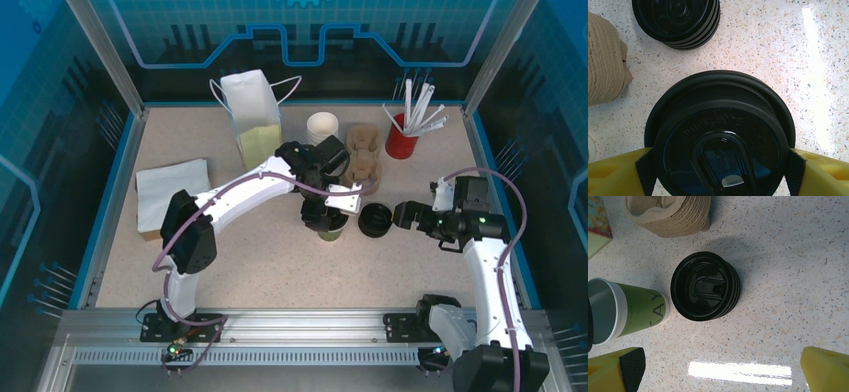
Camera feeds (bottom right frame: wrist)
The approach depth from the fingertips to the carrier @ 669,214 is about 5.2 inches.
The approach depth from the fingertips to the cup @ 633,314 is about 4.4 inches.
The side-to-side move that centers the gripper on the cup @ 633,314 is 4.6 inches to the left.
